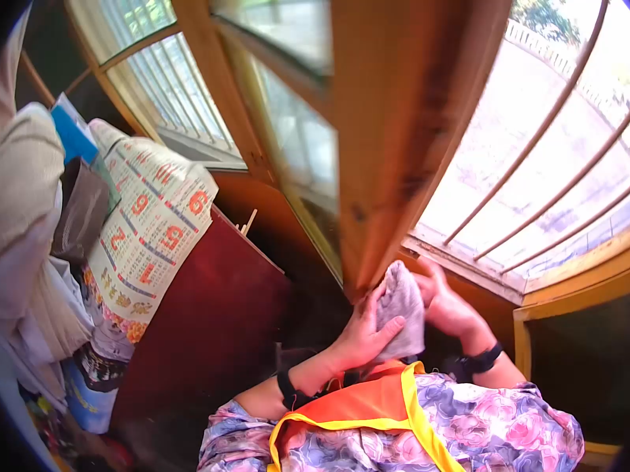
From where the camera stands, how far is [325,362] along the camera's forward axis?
1.024 ft

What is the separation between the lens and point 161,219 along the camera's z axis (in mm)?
254

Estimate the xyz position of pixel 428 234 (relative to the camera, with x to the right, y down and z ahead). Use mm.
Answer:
(324, -1, 643)

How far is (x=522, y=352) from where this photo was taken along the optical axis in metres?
0.440

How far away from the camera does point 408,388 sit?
0.231 meters

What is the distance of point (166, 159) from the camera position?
297 mm

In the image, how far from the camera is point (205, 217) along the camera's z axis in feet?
1.051

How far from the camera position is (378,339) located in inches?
12.40

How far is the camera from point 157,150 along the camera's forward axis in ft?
1.021

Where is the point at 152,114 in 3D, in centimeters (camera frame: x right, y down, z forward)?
(-87.4, -62.5, 94.9)

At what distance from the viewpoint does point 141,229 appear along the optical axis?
249 millimetres

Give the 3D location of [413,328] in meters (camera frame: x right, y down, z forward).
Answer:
(0.137, 0.132, 0.304)
